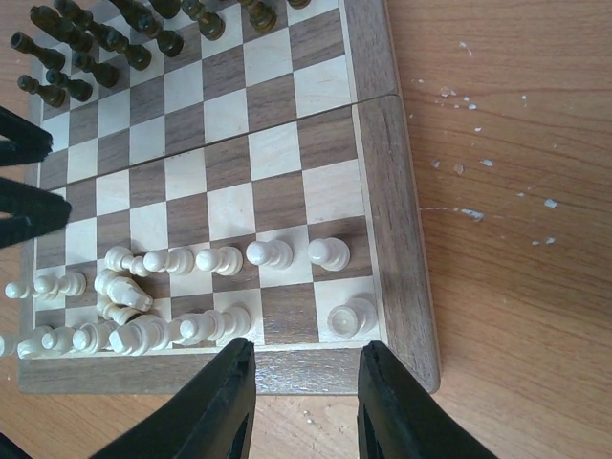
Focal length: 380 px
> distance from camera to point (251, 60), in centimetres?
22.2
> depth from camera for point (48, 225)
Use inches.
6.3
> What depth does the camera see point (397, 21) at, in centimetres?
21.7
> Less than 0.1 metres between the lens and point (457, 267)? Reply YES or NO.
NO
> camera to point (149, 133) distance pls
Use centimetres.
24.5
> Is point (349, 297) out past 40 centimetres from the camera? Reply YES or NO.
NO
